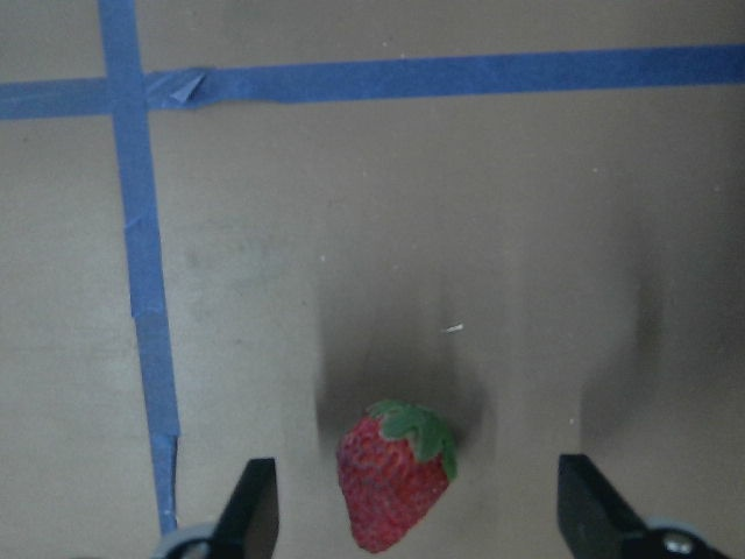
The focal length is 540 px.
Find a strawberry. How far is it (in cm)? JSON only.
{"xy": [397, 457], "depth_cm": 14.0}
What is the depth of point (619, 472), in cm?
16.6
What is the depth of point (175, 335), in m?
0.163
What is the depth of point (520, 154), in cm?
14.9
